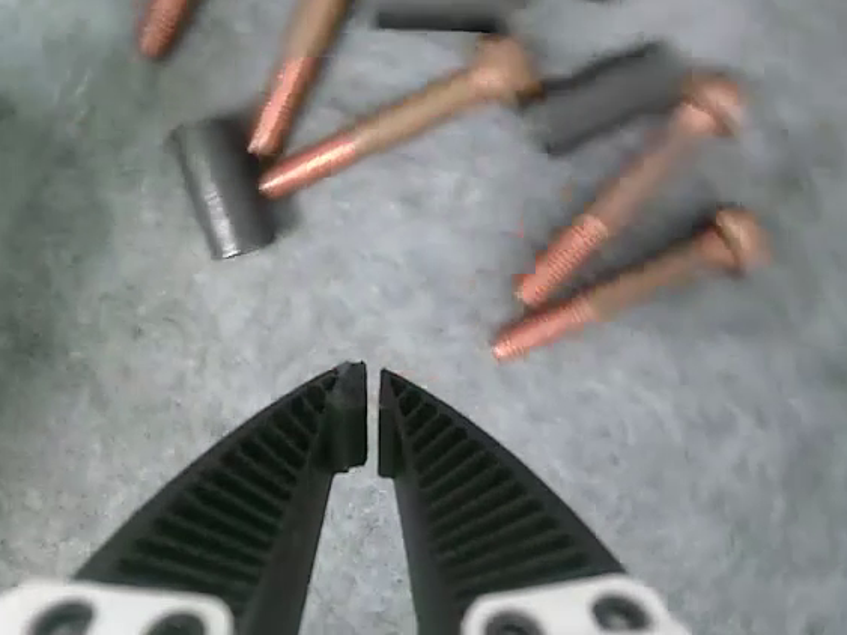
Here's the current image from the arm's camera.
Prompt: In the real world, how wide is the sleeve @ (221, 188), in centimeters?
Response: 1.8 cm.

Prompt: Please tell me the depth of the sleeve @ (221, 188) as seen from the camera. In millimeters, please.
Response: 171 mm.

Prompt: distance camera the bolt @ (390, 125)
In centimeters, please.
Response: 17.3 cm.

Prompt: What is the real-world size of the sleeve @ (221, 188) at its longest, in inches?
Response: 1.3 in.

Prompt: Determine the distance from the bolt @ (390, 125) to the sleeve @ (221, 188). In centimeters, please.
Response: 4.6 cm.

